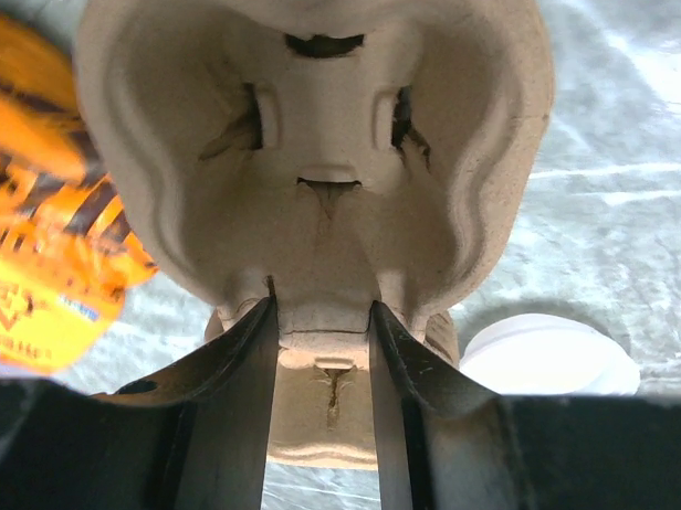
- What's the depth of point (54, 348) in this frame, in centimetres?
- 28.0 cm
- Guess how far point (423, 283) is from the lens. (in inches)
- 5.3 in
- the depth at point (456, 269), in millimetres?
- 125 mm
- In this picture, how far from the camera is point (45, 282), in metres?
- 0.220 m
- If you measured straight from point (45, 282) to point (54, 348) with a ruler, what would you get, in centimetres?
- 8.4 cm
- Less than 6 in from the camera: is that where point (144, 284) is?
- nope
